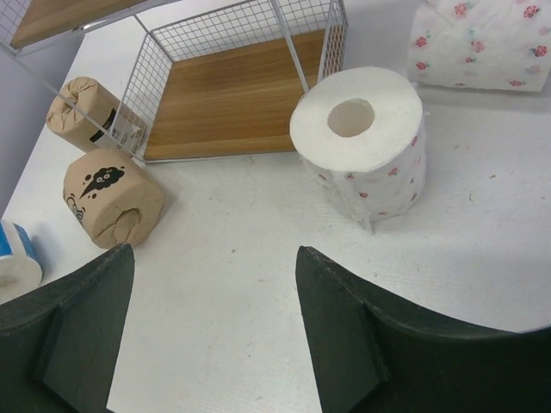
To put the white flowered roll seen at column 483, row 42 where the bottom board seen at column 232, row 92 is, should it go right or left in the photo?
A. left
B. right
A
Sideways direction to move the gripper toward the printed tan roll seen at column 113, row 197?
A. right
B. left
B
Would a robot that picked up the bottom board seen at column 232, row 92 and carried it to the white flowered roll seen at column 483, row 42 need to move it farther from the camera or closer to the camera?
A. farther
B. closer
B
